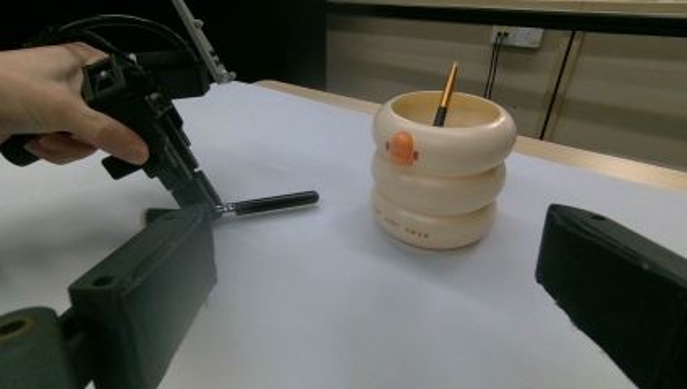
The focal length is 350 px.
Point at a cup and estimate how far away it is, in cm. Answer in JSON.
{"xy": [438, 164], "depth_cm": 22.4}
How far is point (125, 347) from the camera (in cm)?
5.8
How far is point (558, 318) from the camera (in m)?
0.217
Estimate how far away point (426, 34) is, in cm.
144.6
